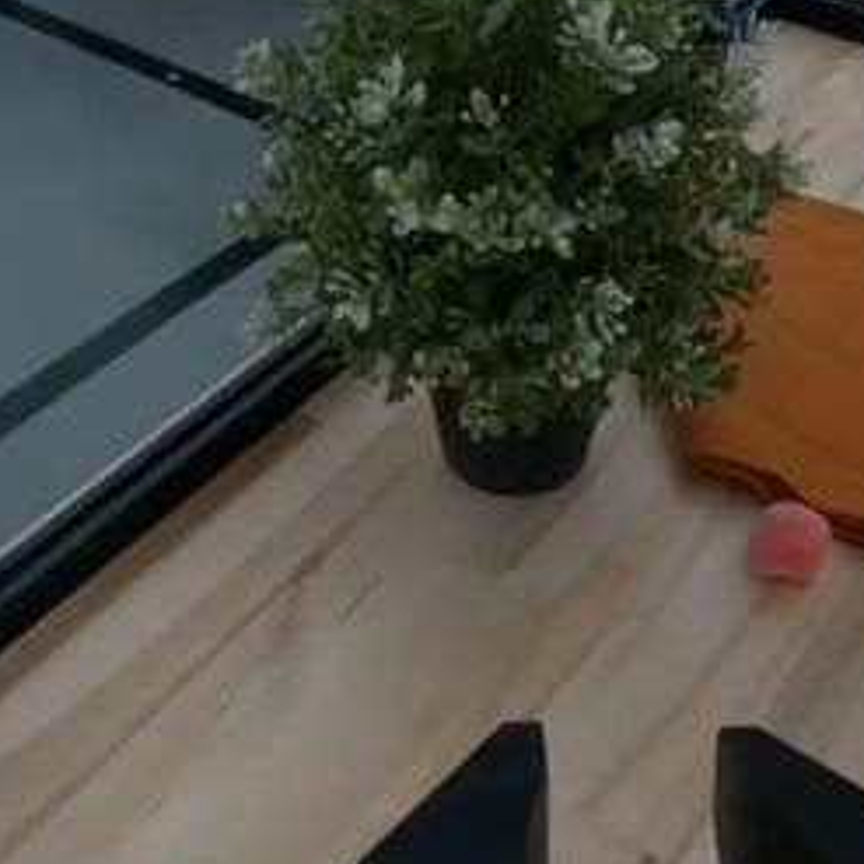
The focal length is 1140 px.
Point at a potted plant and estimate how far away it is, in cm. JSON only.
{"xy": [529, 183], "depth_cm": 33.5}
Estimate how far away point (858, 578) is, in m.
0.460
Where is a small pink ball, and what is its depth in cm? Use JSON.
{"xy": [792, 533], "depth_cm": 44.8}
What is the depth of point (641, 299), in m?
0.355
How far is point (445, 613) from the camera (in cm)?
44.5
